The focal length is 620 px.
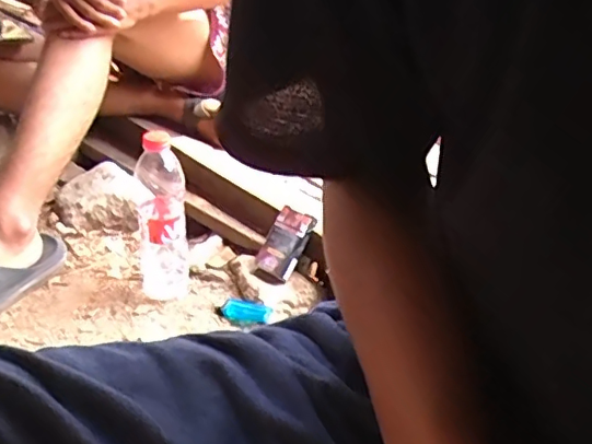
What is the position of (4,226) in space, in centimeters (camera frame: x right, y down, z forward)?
(-37.2, 0.6, 77.0)

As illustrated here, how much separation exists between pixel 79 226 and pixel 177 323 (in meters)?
0.26

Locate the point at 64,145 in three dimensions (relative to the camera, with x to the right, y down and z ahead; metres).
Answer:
(-0.319, -0.105, 0.833)

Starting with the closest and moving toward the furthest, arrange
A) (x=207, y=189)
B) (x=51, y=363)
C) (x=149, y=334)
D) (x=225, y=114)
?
1. (x=225, y=114)
2. (x=51, y=363)
3. (x=149, y=334)
4. (x=207, y=189)

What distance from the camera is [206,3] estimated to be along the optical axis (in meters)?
1.04

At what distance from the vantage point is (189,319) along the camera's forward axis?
2.641 feet

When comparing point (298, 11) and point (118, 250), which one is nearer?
point (298, 11)

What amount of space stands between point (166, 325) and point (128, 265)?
15.4 centimetres

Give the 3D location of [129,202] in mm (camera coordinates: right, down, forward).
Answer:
(-260, -30, 954)

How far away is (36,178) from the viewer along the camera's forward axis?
0.80 metres

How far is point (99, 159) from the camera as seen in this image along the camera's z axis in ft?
3.56

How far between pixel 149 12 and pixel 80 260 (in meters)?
0.39

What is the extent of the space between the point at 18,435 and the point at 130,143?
0.85 m

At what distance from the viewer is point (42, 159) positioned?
79.7 cm

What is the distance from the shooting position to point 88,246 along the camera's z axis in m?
0.92

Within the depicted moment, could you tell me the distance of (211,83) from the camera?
1114 mm

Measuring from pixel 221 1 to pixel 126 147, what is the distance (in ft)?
0.99

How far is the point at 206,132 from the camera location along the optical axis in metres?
1.06

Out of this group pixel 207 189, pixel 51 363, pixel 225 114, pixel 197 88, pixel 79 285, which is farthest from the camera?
pixel 197 88

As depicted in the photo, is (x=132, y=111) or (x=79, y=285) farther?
(x=132, y=111)

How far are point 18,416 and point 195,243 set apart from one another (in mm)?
641

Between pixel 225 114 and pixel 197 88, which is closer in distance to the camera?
pixel 225 114

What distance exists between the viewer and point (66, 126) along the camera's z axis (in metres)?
0.83
